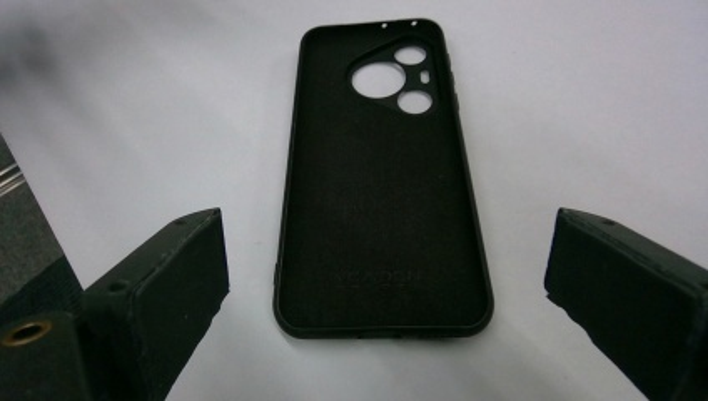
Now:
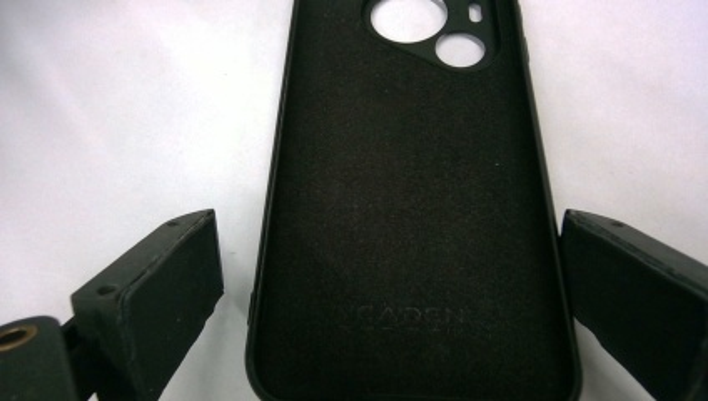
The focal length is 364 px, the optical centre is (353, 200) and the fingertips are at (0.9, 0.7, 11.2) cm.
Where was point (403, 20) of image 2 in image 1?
[374, 82]
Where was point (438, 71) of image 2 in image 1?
[399, 116]
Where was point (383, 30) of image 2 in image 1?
[360, 90]
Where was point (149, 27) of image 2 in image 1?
[187, 82]
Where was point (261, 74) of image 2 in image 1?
[274, 121]
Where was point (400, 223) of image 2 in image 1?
[376, 217]
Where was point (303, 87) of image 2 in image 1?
[305, 130]
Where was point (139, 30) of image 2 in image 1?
[180, 83]
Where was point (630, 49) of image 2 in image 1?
[530, 100]
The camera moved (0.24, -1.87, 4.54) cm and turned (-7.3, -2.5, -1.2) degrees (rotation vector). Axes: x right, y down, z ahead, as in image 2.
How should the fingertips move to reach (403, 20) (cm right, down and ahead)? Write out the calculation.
Same point in image 1: (374, 82)
Lens distortion: small
Without the rotation = (374, 82) rotated by (7.3, 2.5, 1.2) degrees = (395, 28)
Shift in x = 395 - 403 = -8 px, too small to triangulate
Depth: about 13.7 cm
Right of the camera = (x - centre x) * depth / focal length = (403 - 353) * 13.7 / 364 = 1.9 cm
Down from the camera = (y - centre y) * depth / focal length = (20 - 200) * 13.7 / 364 = -6.8 cm
Offset = (right, down, depth) - fingertips = (1.9, -6.8, 13.7) - (0.9, 0.7, 11.2) = (1.0, -7.5, 2.5) cm
Between the fingers? no
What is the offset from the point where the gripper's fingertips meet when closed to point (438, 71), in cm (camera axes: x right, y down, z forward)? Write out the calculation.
Same point in image 1: (399, 116)
Lens distortion: small
Without the rotation = (399, 116) rotated by (7.3, 2.5, 1.2) degrees = (420, 66)
Shift in x = 420 - 438 = -18 px
Pixels from centre = 420 - 353 = 67 px
Depth = (focal length * move right - pixels from centre * move ahead) / shift = (364 * 0.24 - 67 * 4.54) / (-18) = (87.36 - 304.18) / (-18) = -216.82 / (-18) = 12.0 cm
Right of the camera = (x - centre x) * depth / focal length = (438 - 353) * 12.0 / 364 = 2.8 cm
Down from the camera = (y - centre y) * depth / focal length = (71 - 200) * 12.0 / 364 = -4.3 cm
Offset = (right, down, depth) - fingertips = (2.8, -4.3, 12.0) - (0.9, 0.7, 11.2) = (1.9, -5.0, 0.8) cm
Between the fingers? no
